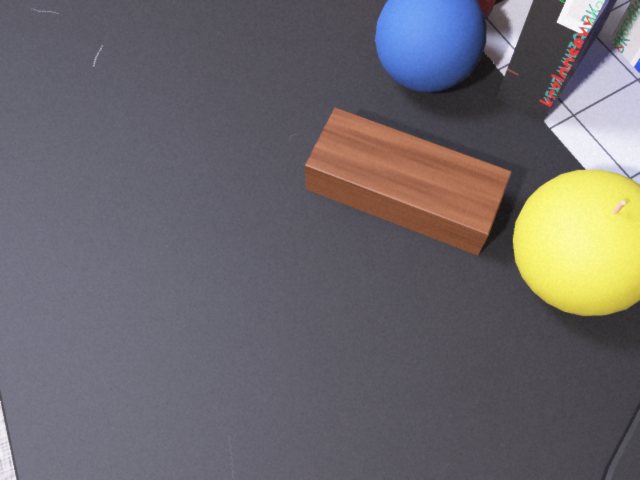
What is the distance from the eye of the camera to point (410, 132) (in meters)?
0.438

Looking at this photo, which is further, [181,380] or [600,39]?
[600,39]

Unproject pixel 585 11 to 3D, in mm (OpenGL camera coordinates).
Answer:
(134, 115, -354)

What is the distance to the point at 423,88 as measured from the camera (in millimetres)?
422

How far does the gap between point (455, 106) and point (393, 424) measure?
204 millimetres

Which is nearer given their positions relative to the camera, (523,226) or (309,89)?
(523,226)

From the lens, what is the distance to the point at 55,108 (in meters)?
0.446

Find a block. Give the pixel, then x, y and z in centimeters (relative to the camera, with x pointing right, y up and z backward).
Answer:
(406,180), at (4.8, 3.3, -39.0)

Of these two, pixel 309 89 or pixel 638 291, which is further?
pixel 309 89

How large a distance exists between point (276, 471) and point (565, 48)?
271 mm

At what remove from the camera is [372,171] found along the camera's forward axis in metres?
0.392

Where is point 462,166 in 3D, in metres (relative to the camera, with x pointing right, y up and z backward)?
(0.080, 0.041, -0.393)

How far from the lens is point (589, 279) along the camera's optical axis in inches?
13.22

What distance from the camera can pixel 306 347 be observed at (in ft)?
1.251

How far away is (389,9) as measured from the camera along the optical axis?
0.410m

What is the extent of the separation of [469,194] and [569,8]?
0.107m

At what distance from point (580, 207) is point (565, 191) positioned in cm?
1.3

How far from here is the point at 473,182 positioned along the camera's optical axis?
38.9cm
